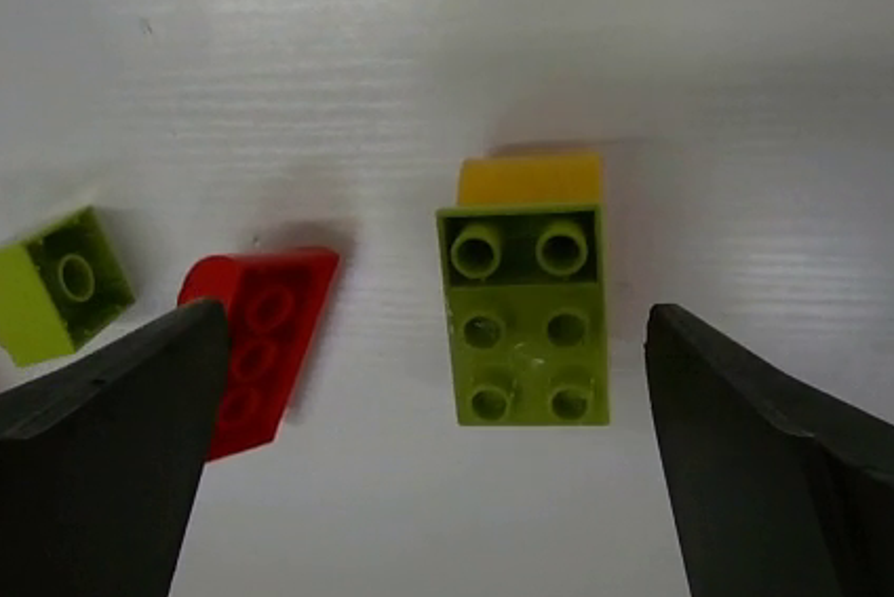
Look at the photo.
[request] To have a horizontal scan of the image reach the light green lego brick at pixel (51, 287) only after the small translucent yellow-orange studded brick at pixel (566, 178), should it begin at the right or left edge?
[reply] right
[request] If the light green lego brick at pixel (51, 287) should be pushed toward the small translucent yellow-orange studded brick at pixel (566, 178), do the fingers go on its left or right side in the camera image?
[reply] left
